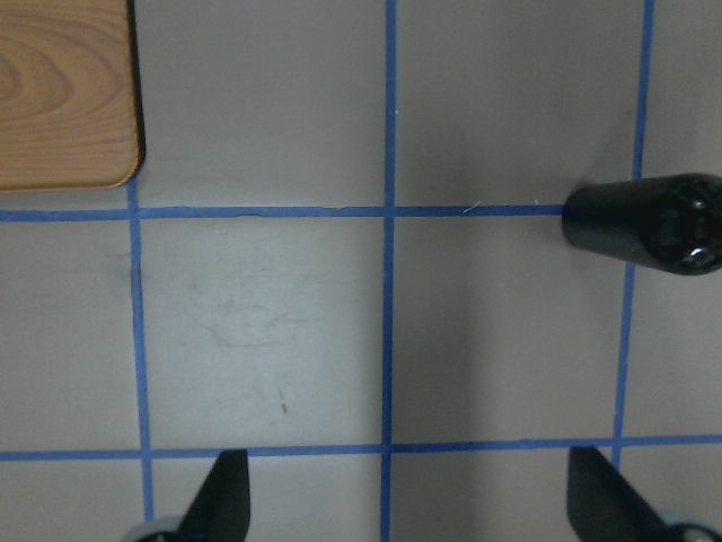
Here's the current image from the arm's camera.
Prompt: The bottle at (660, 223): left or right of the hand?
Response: That's right.

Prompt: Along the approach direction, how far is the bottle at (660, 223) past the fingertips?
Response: Roughly 205 mm ahead of the tips.

